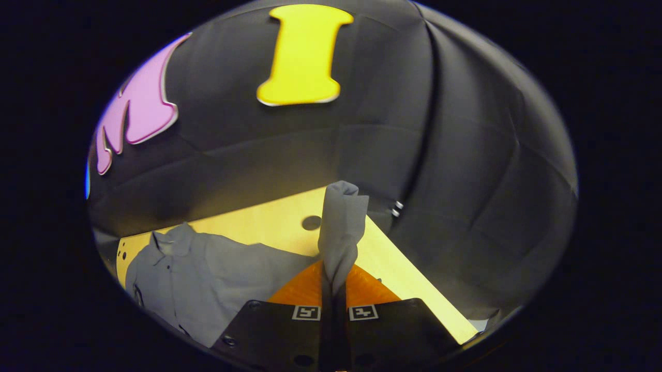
1. So how far is the point at <412, 305> from the point at <210, 265> (millimetres)? Format: JSON
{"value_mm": 405}
2. How far away from the viewer does the point at <253, 305> sit (millimetres)? Format: JSON
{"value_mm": 63}
3. What's the camera depth reading for the point at <232, 289> (millimetres)? Format: JSON
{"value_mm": 236}
